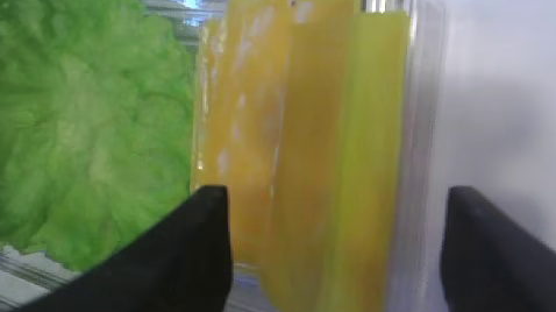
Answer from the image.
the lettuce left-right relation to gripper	left
